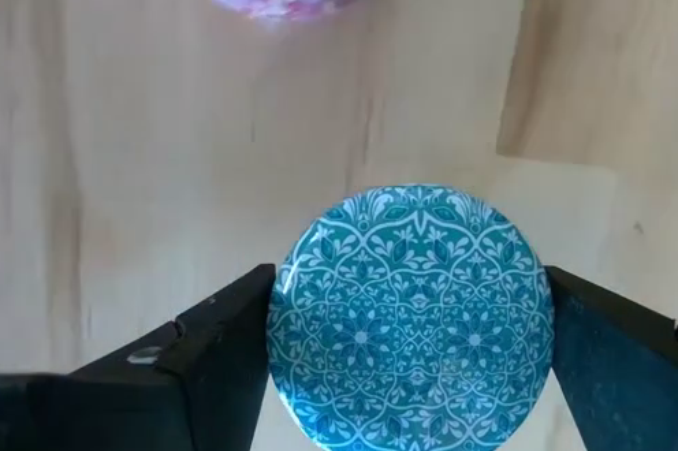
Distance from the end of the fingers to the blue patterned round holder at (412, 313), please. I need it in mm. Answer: Something like 23 millimeters.
